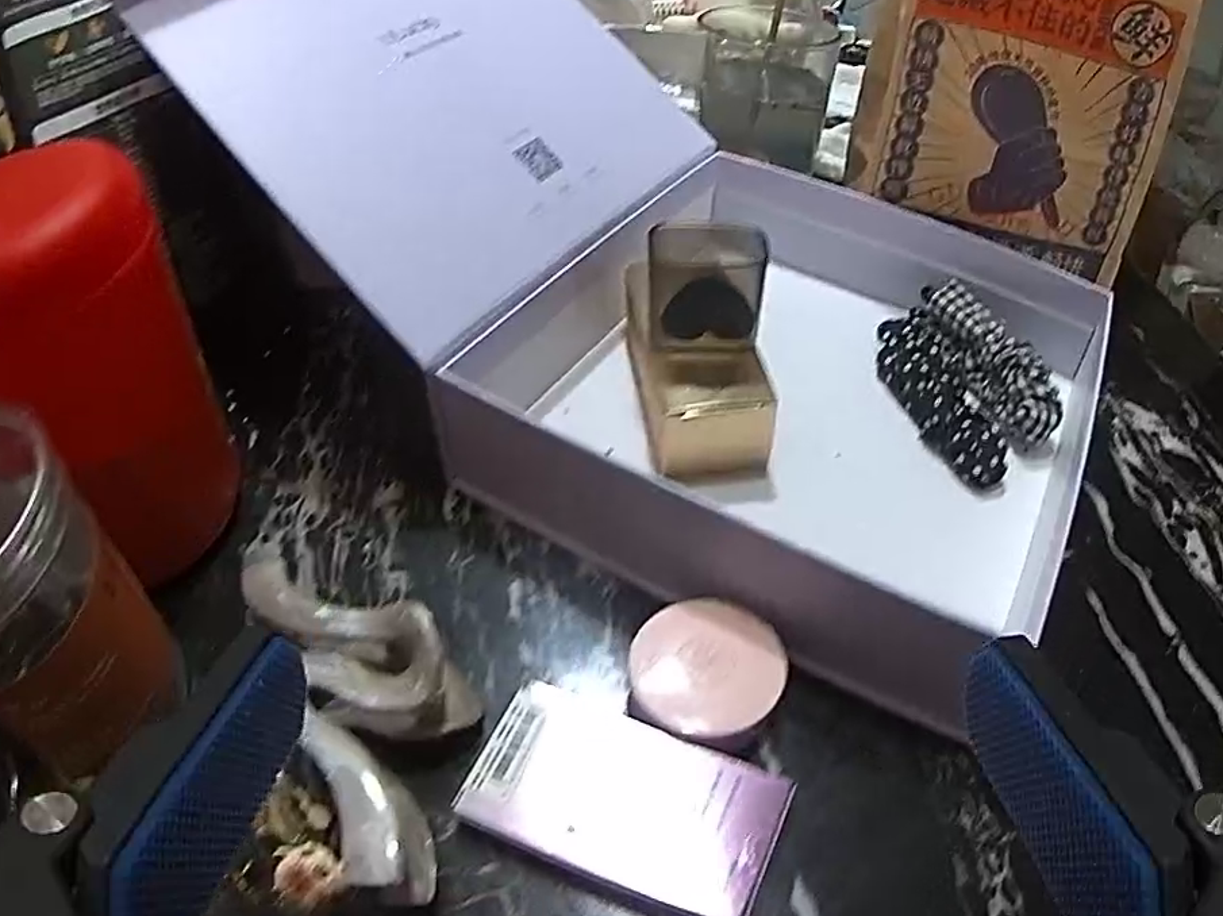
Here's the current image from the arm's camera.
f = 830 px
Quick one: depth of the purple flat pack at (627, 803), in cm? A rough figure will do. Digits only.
22

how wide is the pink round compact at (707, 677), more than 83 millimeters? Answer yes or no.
no

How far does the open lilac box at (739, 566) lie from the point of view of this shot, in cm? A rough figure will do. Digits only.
26

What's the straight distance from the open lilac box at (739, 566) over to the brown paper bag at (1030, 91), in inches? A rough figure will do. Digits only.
11

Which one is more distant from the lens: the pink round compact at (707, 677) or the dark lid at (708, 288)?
dark lid

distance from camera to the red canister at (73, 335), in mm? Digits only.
210

